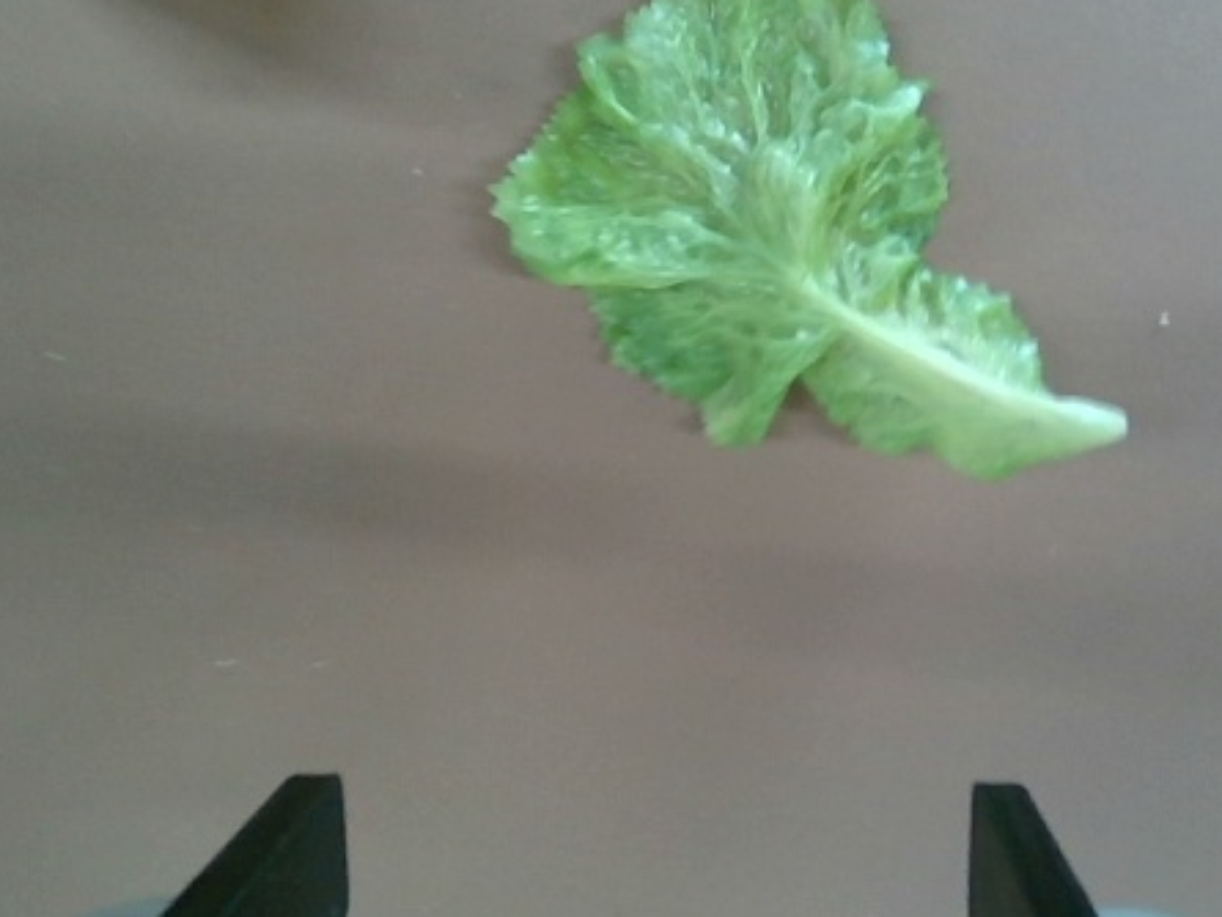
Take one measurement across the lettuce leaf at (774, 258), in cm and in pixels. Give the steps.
Physical span ≈ 13.7 cm
Edges: (629, 20), (892, 452)
Span in pixels = √((892 − 629)² + (452 − 20)²) = 506 px
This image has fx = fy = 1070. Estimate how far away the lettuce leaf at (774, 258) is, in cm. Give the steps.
Distance = focal length × physical span ÷ span in pixels = 1070 × 13.7 ÷ 506 = 29.0 cm
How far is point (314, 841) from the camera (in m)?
0.14
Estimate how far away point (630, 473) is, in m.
0.33
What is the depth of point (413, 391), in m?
0.32
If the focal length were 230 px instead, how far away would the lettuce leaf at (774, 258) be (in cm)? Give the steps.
Distance = focal length × physical span ÷ span in pixels = 230 × 13.7 ÷ 506 = 6.2 cm
